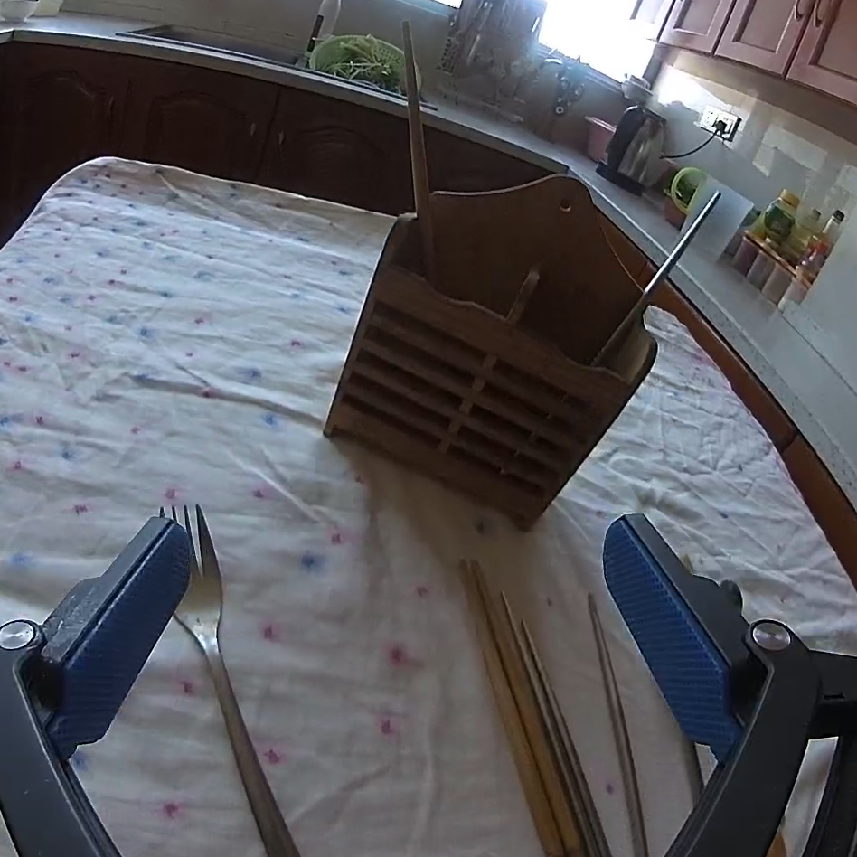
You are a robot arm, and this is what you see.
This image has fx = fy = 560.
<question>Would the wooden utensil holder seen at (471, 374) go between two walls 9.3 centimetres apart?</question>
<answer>no</answer>
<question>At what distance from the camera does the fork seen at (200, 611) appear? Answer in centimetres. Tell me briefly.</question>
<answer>Somewhere near 21.6 centimetres.</answer>
